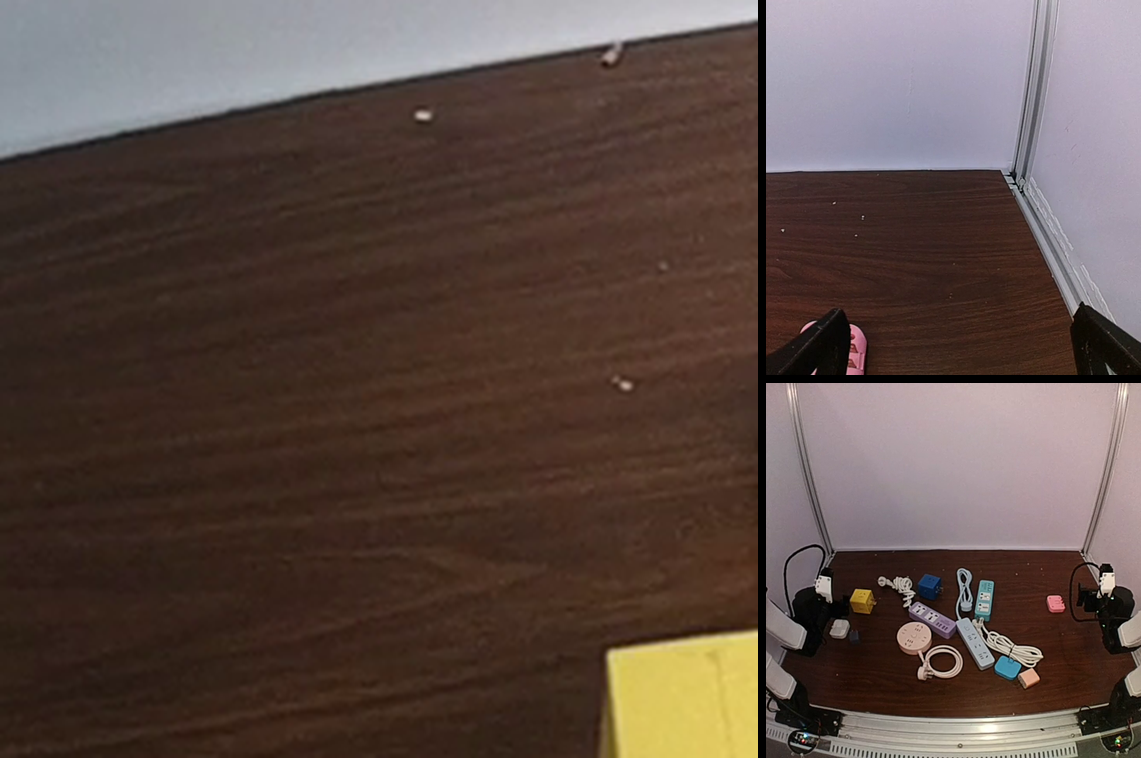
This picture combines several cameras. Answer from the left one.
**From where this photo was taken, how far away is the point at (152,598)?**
261 mm.

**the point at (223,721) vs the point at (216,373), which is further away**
The point at (216,373).

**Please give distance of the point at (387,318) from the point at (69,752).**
Estimated: 151 mm.

